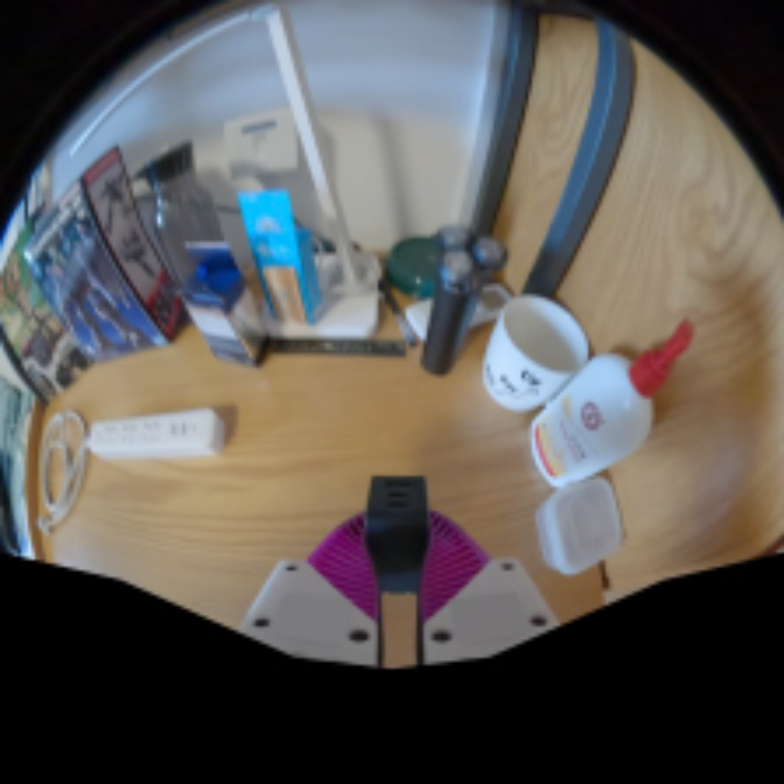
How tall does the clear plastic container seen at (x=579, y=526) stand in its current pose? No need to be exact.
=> ~4 centimeters
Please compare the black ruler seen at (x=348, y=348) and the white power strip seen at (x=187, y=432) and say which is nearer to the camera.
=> The white power strip
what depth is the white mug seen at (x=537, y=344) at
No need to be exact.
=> ~28 centimeters
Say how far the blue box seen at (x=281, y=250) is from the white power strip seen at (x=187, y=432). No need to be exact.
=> ~20 centimeters
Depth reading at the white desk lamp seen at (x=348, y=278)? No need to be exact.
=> ~33 centimeters
